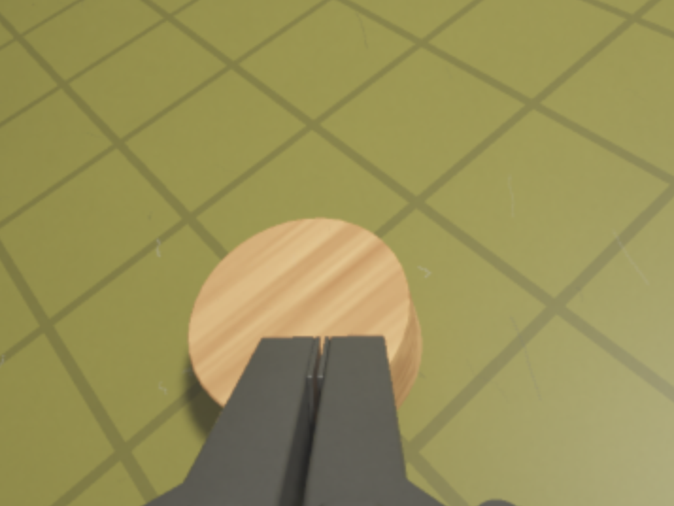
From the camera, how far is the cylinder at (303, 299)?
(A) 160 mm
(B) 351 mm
(A)

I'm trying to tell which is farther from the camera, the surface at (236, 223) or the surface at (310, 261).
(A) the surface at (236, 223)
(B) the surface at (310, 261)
(A)

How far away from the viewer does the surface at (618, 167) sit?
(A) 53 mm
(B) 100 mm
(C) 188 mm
(C)

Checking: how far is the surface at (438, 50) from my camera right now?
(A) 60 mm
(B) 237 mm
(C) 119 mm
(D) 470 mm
(B)

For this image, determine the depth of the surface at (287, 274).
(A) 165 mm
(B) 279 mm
(A)

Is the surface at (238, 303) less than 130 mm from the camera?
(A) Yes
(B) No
(B)

